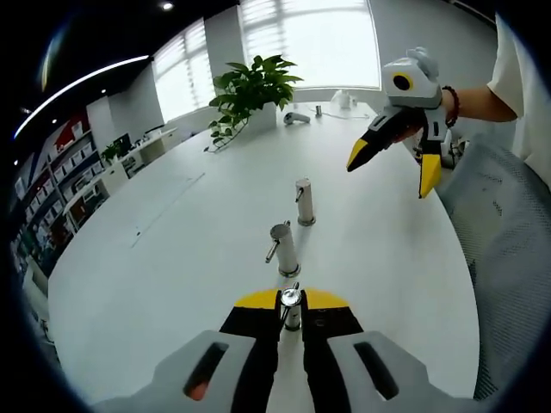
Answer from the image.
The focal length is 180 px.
Q: What's the z-distance of the potted plant @ [253, 82] from the camera?
A: 23.5 inches
Q: What's the z-distance of the spot at pixel [398, 152] from the camera?
A: 17.2 inches
Q: What's the z-distance of the spot at pixel [319, 61] from the camera?
A: 65.9 inches
Q: What's the z-distance of the spot at pixel [151, 304] from the camera?
A: 6.7 inches
Q: What's the z-distance of the spot at pixel [213, 251] from the camera?
A: 9.5 inches
Q: What's the z-distance of the spot at pixel [159, 78] from the camera?
A: 95.2 inches
Q: What's the camera's distance to the spot at pixel [308, 206]?
A: 9.6 inches
Q: I'm wondering how far the potted plant @ [253, 82] is from the spot at pixel [159, 78].
A: 157.5 inches
